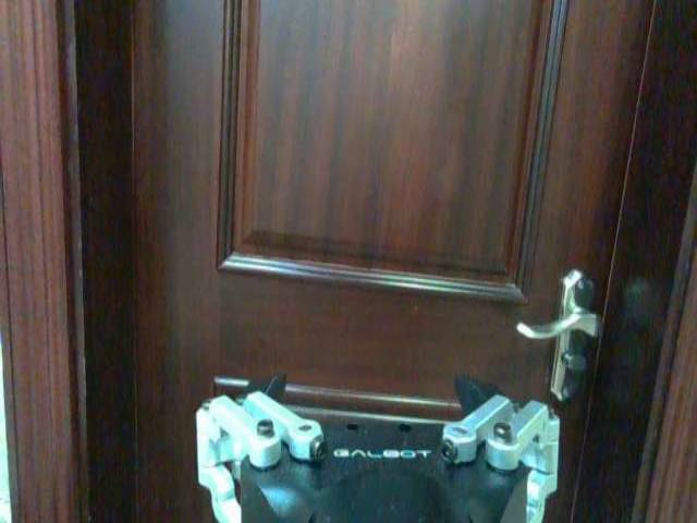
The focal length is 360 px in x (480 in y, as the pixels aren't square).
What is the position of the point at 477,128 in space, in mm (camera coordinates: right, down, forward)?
(170, -138, 478)

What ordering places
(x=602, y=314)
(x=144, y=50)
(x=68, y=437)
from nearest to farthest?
1. (x=68, y=437)
2. (x=144, y=50)
3. (x=602, y=314)

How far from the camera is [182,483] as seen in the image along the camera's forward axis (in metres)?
0.530

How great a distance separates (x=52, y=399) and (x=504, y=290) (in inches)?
22.49

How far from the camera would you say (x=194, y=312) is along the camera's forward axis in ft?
1.642

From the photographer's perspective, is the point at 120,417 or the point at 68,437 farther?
the point at 120,417

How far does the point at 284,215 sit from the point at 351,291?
0.398 feet

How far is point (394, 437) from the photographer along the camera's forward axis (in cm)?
14.1

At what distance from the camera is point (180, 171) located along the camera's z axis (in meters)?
0.479

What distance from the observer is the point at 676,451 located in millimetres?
410

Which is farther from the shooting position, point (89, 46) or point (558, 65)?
point (558, 65)

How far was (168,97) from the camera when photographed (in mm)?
467

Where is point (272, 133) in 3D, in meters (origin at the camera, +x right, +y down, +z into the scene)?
(-0.106, -0.132, 0.477)

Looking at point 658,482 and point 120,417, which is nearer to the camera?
point 658,482

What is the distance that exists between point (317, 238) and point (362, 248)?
6.3 centimetres

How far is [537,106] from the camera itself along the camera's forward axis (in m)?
0.475

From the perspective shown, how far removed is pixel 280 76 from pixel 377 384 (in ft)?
1.131

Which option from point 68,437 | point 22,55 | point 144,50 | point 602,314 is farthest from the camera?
point 602,314

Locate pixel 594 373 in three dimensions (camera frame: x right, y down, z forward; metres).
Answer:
(0.348, 0.117, 0.506)

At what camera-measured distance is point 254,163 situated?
1.578ft

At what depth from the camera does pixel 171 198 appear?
1.583ft

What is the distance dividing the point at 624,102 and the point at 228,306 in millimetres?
580

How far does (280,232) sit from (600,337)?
1.524ft
